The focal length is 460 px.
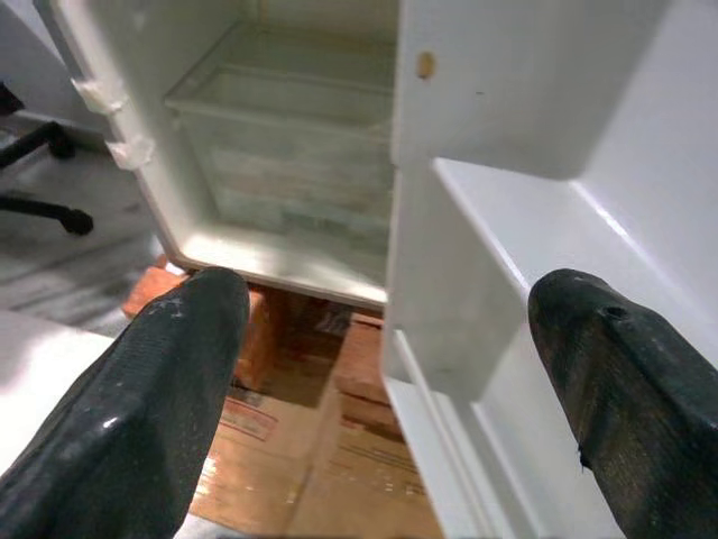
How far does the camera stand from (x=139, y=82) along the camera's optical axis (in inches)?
20.81

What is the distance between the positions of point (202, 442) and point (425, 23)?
281 millimetres

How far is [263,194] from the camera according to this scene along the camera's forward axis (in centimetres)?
68.1

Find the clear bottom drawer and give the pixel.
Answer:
(282, 125)

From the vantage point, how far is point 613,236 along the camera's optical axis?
290mm

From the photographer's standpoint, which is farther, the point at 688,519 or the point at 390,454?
the point at 390,454

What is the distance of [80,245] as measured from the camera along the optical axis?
103.1 cm

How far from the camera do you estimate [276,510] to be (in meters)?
0.726

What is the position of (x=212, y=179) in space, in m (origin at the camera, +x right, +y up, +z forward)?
(-0.225, 0.135, 0.680)

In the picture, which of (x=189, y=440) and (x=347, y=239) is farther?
(x=347, y=239)

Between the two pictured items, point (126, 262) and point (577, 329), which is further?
point (126, 262)

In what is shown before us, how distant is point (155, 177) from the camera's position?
23.48 inches

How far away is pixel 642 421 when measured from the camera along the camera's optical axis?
6.5cm

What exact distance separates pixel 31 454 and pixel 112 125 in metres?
0.558

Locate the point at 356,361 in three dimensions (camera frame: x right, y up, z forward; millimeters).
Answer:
(-10, -135, 672)

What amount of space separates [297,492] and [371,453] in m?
0.137

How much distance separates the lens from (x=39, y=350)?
0.877 m

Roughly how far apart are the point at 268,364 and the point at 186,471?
79.9cm
